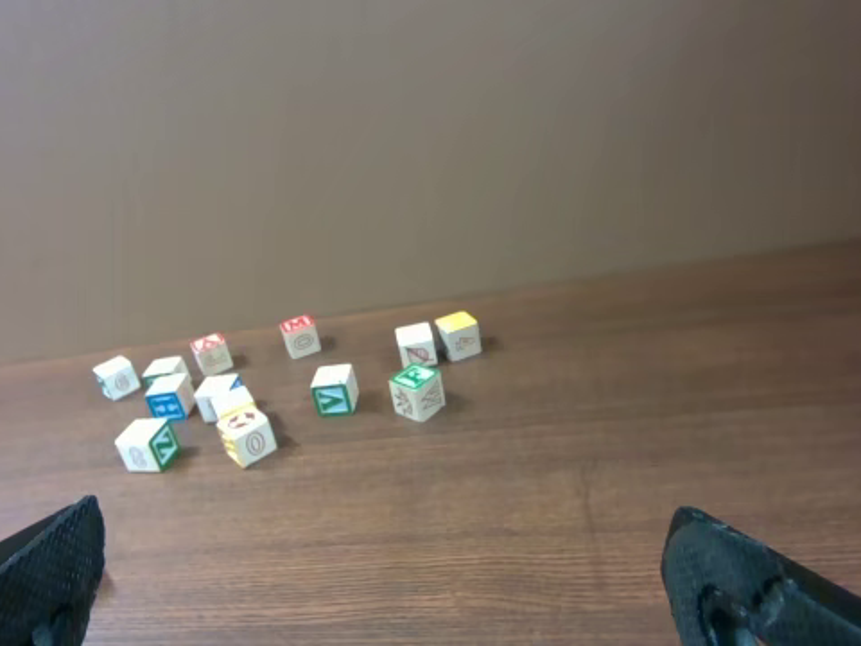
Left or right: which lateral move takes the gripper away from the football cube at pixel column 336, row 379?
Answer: right
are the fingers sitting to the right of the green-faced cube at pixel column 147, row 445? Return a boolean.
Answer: true
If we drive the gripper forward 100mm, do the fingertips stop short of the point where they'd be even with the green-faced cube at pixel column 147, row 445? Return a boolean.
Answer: true
